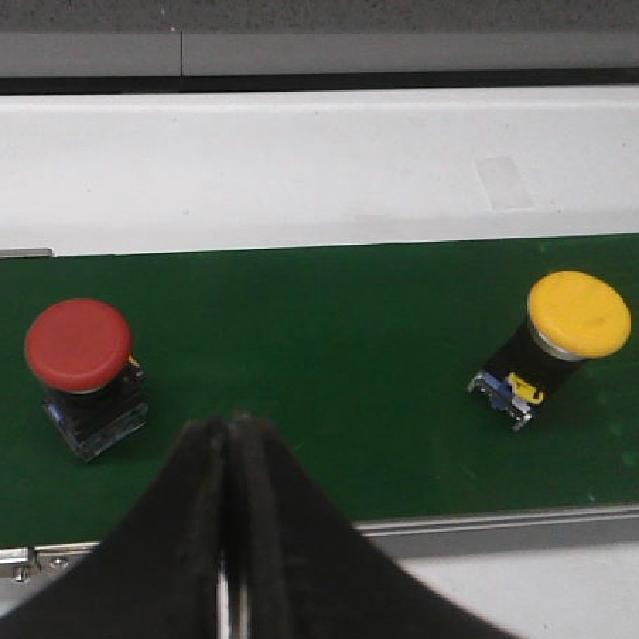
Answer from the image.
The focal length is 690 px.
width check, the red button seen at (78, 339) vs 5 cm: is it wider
no

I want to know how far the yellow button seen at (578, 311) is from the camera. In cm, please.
27.4 cm

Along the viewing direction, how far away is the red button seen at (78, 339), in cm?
26.3 cm

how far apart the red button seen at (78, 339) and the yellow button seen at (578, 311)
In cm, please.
19.5 cm

